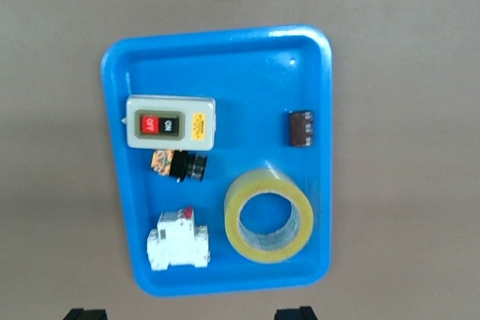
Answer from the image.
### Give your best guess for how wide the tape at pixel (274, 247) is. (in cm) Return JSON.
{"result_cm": 10.9}

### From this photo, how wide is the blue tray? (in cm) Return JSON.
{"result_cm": 26.4}

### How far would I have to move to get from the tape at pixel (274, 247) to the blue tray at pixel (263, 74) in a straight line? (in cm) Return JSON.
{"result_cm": 21.7}

